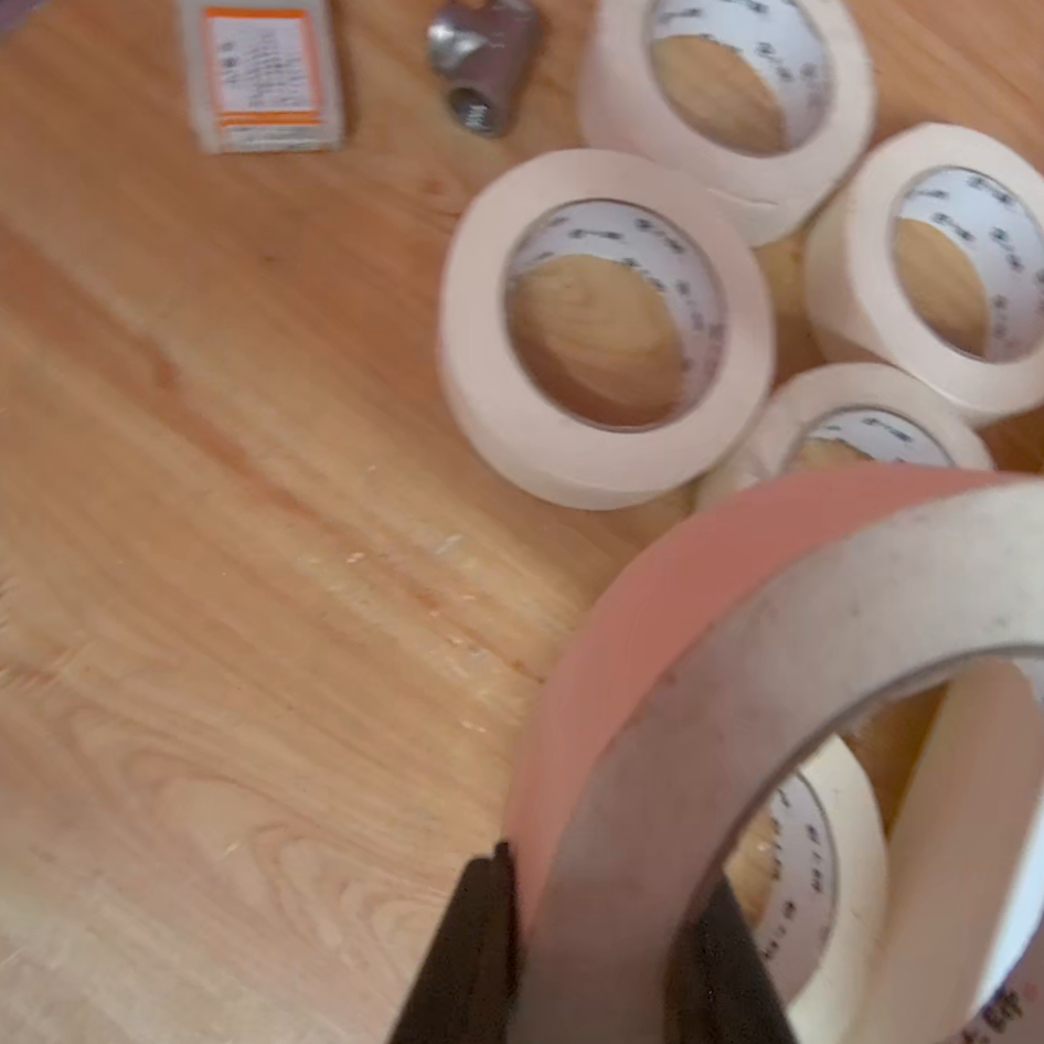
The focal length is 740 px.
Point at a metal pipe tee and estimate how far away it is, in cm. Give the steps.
Location: (483, 51)
Opposite edges: (427, 34), (529, 74)
Apparent size = √((529 − 427)² + (74 − 34)²) = 110 px
Physical size ≈ 3.9 cm
Depth = focal length × physical size ÷ apparent size = 740 × 3.9 ÷ 110 = 26.2 cm
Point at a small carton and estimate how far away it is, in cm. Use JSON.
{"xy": [261, 8], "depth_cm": 26.1}
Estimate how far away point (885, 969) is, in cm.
22.2
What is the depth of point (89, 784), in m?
0.217
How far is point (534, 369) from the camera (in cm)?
28.0
